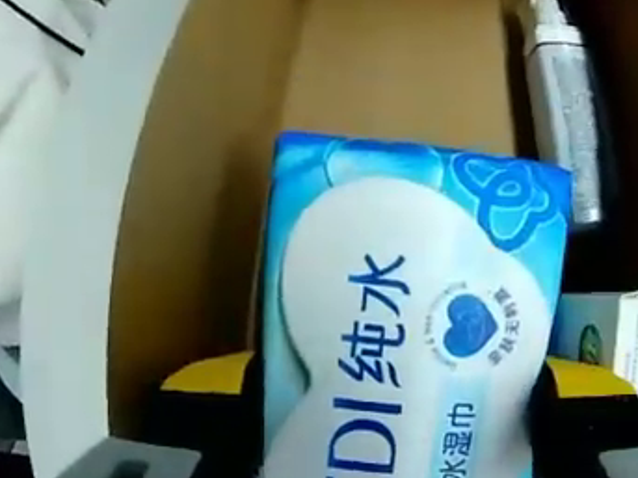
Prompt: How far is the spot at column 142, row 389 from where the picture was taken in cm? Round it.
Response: About 9 centimeters

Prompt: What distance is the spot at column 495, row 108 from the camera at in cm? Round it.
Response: About 16 centimeters

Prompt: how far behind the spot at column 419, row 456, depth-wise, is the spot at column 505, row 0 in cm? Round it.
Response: About 7 centimeters

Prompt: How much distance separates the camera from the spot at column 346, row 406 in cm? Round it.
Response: About 10 centimeters

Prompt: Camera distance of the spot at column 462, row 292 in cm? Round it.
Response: About 10 centimeters

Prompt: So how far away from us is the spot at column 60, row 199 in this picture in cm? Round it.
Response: About 20 centimeters

